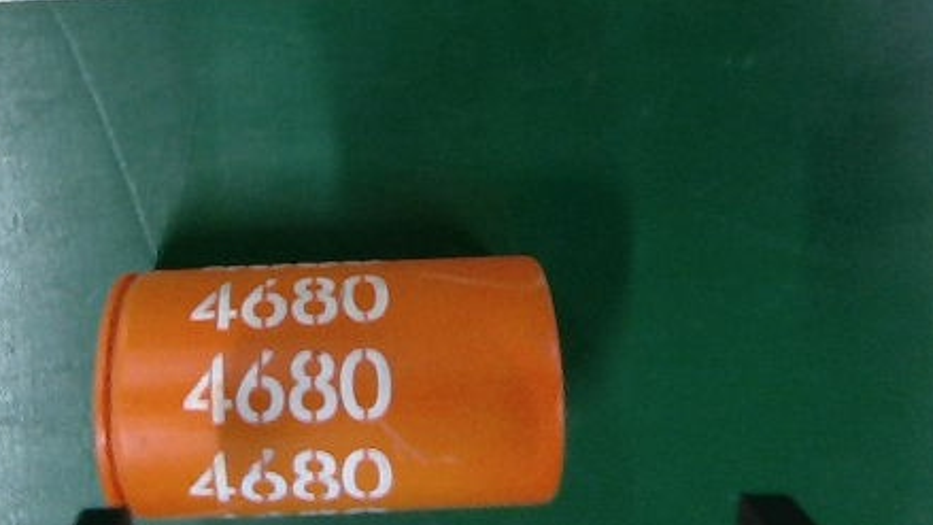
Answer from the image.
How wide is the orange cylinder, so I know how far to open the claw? ~4.4 cm.
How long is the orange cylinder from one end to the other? ~8.2 cm.
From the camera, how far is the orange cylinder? ~17.1 cm.
